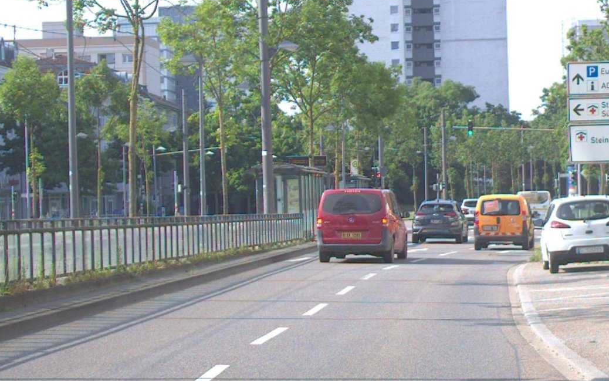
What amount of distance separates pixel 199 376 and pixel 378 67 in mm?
59502

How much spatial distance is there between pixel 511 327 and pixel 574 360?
4824 mm

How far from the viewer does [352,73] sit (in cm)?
7542

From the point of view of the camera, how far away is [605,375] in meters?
16.8

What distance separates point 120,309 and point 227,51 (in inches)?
1009

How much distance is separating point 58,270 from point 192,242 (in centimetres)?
1213

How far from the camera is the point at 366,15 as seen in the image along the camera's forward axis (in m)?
63.6

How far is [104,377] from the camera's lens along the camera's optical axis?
17.1 metres

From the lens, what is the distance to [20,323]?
23293 millimetres

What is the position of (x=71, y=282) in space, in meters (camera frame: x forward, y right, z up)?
(28.61, -3.31, -1.30)

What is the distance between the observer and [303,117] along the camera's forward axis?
77.0 meters

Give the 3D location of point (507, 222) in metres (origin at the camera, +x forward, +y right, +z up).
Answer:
(60.69, 6.15, -0.97)

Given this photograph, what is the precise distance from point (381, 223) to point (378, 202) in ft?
1.78

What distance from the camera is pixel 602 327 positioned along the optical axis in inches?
872

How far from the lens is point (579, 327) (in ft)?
73.2

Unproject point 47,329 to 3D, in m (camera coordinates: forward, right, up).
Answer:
(22.81, -2.90, -1.56)

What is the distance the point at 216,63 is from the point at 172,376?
2871 centimetres

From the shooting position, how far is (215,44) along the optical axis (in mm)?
45773
